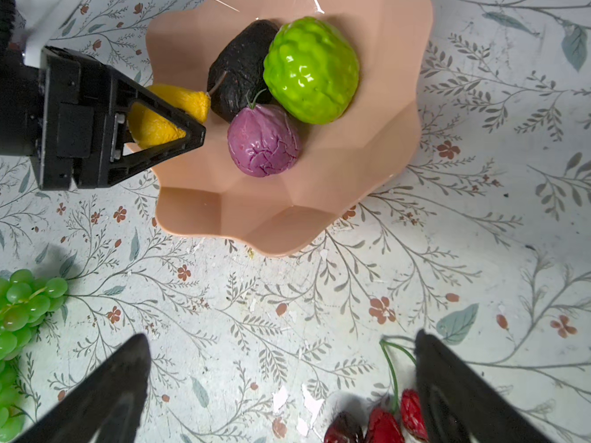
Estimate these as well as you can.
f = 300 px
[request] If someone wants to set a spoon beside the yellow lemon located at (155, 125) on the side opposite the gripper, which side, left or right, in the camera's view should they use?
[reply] left
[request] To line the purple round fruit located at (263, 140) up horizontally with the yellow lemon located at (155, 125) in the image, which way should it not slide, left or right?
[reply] right
